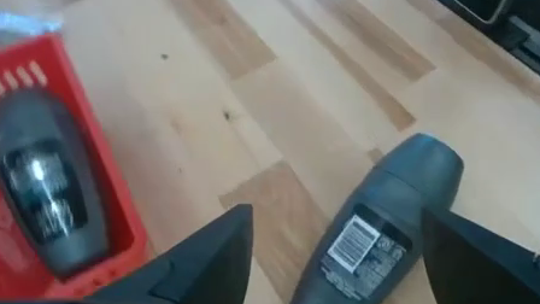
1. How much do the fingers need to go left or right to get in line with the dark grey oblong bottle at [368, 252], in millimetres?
Right 17 millimetres.
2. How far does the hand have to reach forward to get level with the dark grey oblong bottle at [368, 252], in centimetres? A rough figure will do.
6 centimetres.
